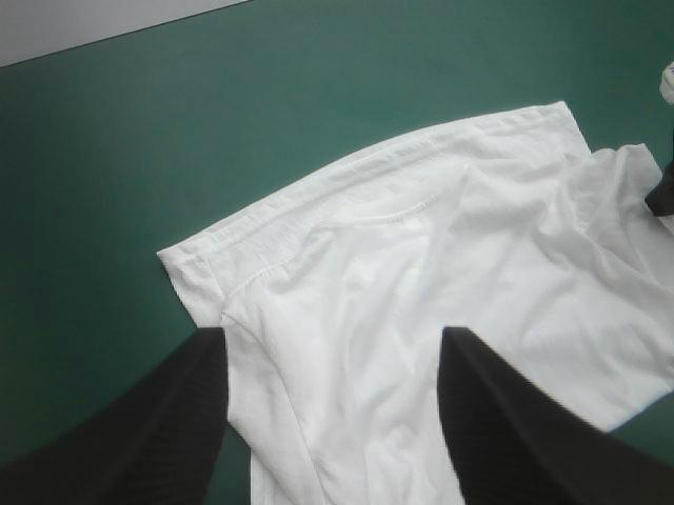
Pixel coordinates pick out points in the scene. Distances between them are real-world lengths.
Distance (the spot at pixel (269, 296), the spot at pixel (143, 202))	0.150 m
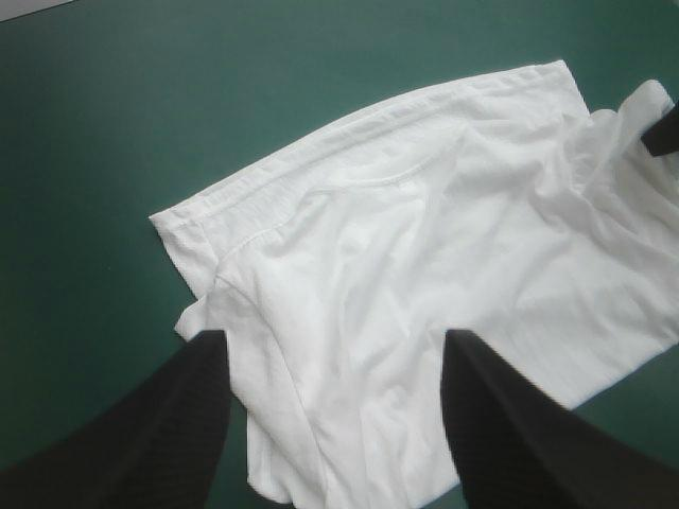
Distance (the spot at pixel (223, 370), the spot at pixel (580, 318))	0.411 m
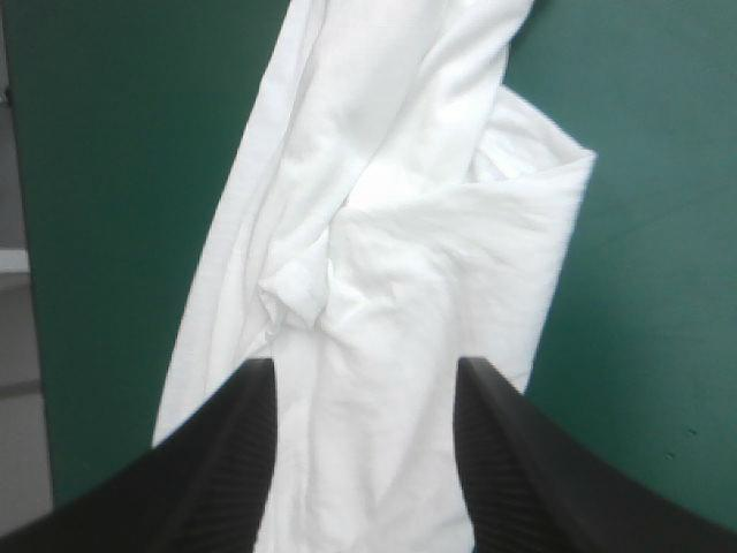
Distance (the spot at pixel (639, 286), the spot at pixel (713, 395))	0.053 m
